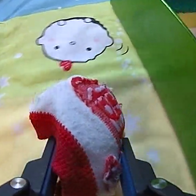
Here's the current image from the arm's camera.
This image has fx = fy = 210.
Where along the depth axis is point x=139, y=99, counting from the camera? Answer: ~16.4cm
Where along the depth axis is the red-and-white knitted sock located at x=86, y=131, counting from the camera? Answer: ~9.8cm
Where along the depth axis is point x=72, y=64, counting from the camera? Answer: ~18.6cm
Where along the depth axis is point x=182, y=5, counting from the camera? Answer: ~18.7cm
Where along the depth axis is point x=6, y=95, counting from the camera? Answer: ~17.2cm
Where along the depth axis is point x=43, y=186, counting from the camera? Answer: ~7.9cm
